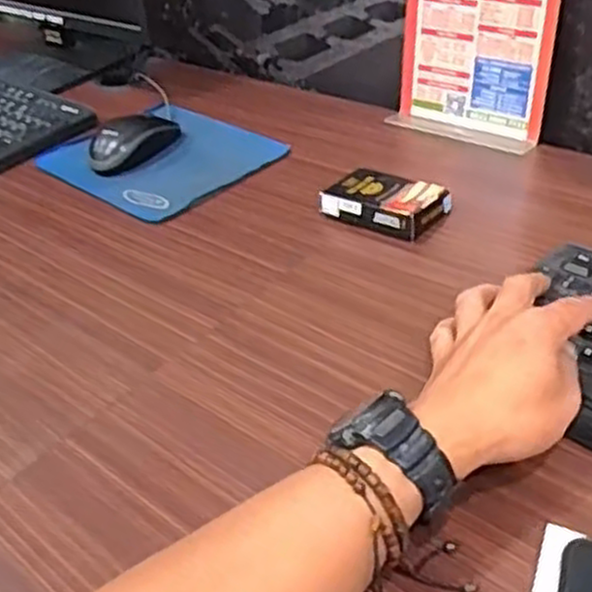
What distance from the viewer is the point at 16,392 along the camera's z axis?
1.698ft

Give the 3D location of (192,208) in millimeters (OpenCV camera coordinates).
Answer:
(-94, -79, 697)

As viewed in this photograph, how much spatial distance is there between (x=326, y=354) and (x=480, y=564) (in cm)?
18.8

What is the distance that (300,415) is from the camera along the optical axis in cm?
48.7

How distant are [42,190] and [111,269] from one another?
0.563ft

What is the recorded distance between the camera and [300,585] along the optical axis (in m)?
0.323

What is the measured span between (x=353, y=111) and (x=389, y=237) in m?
0.291

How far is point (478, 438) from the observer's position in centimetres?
37.5

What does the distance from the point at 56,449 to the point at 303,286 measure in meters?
0.222

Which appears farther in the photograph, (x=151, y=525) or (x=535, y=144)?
(x=535, y=144)

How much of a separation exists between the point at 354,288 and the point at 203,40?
0.569 meters

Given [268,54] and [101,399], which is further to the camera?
[268,54]

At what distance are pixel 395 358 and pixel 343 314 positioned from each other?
0.055 metres

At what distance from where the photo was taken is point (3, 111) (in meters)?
0.892

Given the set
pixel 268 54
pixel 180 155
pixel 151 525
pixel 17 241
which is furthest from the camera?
pixel 268 54

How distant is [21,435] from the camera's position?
48.6 centimetres

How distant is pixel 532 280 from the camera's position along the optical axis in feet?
1.556

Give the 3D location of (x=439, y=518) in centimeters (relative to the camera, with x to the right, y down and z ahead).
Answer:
(7.4, 11.6, 40.7)

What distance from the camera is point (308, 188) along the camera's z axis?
0.709 metres

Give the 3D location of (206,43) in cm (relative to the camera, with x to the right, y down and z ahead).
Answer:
(-11.9, -33.6, 102.3)

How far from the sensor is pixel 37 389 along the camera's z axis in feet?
1.715

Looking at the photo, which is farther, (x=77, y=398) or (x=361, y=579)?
(x=77, y=398)

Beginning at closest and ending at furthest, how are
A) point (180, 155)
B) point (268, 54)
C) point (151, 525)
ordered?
point (151, 525) → point (180, 155) → point (268, 54)
